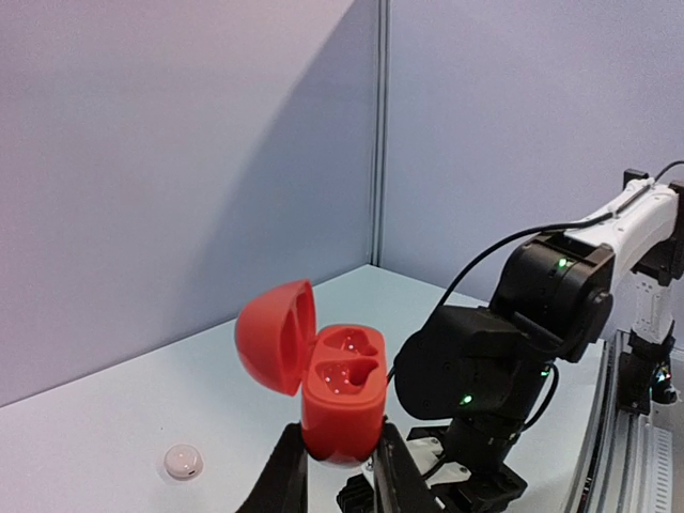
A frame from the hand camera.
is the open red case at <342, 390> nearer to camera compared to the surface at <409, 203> yes
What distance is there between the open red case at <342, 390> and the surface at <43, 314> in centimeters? 61.6 cm
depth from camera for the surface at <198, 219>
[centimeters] 65.5 cm
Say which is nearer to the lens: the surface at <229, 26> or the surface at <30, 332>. the surface at <30, 332>
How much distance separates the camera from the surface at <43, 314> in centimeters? 45.4 cm
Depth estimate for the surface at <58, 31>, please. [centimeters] 36.1 cm
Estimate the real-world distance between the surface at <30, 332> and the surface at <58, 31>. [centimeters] 47.6 cm
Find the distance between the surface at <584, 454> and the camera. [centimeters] 38.6 cm
